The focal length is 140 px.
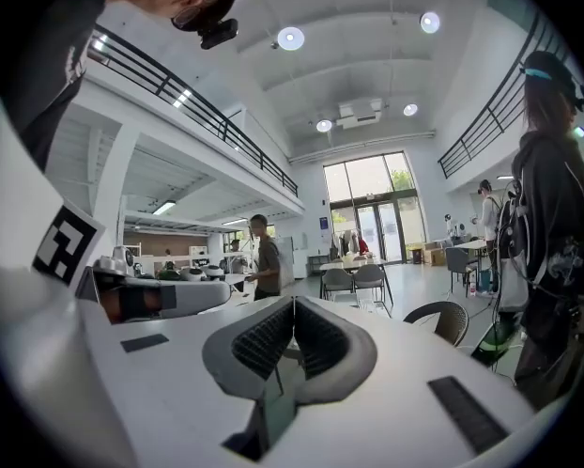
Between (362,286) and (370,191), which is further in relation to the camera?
(370,191)

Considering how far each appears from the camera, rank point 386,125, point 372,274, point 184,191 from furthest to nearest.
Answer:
point 386,125 > point 184,191 > point 372,274

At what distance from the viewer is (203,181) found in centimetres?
233.4

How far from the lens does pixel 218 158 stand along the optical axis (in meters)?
1.931

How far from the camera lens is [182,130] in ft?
4.480

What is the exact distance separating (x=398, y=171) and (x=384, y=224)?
2155 mm

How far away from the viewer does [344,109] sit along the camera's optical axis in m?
3.401

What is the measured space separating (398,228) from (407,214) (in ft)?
2.039

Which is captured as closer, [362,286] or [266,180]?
[362,286]

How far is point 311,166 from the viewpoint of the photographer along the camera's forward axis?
5.626m

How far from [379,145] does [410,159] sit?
4.297ft

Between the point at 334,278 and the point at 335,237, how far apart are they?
122.61 inches

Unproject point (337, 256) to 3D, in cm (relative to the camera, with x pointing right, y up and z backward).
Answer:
(156.5, -76.7, -476.1)

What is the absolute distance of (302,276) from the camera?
497.0 cm

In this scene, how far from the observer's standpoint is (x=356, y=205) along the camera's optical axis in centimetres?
495.2

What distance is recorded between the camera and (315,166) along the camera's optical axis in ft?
18.182

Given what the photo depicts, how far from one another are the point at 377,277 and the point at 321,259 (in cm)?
325.4

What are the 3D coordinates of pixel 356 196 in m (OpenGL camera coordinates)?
(2.418, 1.388, -4.983)

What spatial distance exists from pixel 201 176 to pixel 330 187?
4.528 metres

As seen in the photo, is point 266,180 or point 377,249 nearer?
point 266,180

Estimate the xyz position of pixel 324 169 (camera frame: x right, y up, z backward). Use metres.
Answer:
(1.341, 2.669, -5.515)

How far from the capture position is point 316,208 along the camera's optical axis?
5.411m

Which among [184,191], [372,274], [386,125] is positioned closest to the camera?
[372,274]
